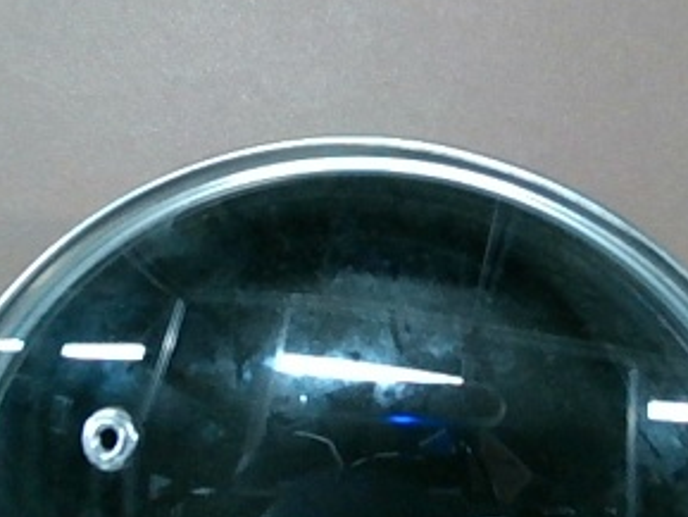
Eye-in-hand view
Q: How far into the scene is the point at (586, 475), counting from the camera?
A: ~17.7 cm
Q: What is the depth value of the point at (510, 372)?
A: ~17.8 cm
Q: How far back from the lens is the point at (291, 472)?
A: ~17.3 cm
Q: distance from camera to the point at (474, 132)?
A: ~26.3 cm
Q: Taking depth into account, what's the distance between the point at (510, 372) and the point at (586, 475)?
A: ~2.4 cm
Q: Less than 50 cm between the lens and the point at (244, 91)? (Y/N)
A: Y
